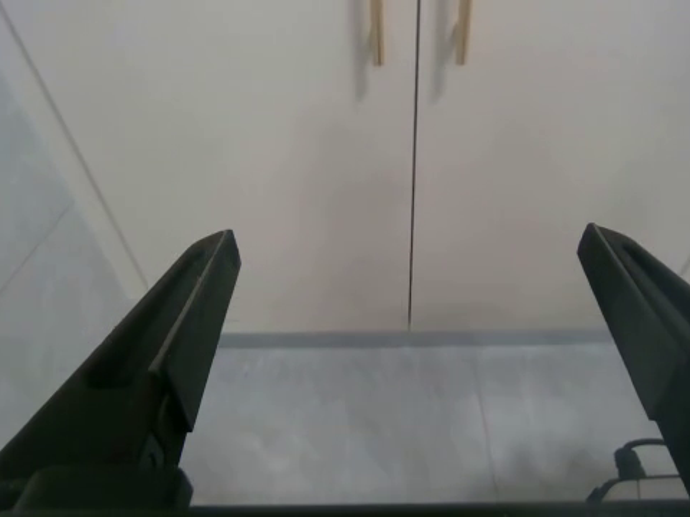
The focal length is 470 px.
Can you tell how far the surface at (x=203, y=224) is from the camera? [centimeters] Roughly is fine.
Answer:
Maybe 65 cm.
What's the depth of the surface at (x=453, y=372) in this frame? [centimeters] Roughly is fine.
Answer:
Roughly 87 cm from the viewpoint.
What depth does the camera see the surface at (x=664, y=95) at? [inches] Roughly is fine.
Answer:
Roughly 19 in from the viewpoint.
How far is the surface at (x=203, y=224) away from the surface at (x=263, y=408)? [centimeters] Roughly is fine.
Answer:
38 cm
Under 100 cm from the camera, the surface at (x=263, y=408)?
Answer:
yes
